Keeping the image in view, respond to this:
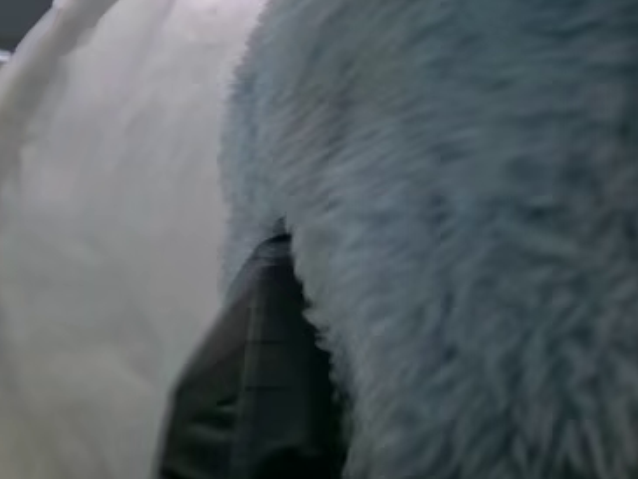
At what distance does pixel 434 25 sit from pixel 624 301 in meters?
0.028

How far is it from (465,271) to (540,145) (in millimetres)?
12

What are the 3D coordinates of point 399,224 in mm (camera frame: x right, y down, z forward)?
(7, -1, 59)

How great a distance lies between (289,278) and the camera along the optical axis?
6.7cm

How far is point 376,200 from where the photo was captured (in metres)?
0.060

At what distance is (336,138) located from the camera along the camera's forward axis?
6.5 centimetres

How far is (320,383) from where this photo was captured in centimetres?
6.0

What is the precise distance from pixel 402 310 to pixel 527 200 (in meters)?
0.014

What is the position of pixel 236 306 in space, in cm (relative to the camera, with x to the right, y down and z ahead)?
(-0.8, 0.7, 7.0)

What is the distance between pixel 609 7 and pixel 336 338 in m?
0.036

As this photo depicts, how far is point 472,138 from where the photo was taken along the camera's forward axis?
5.6cm

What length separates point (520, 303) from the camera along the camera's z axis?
0.183 feet

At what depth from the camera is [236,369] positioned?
62 millimetres

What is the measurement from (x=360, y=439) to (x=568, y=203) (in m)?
0.026

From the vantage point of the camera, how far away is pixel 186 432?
0.064 m

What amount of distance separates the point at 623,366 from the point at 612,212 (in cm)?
1.2

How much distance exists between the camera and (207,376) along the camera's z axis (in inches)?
2.58

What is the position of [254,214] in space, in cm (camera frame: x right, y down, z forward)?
(-0.8, -0.3, 8.8)
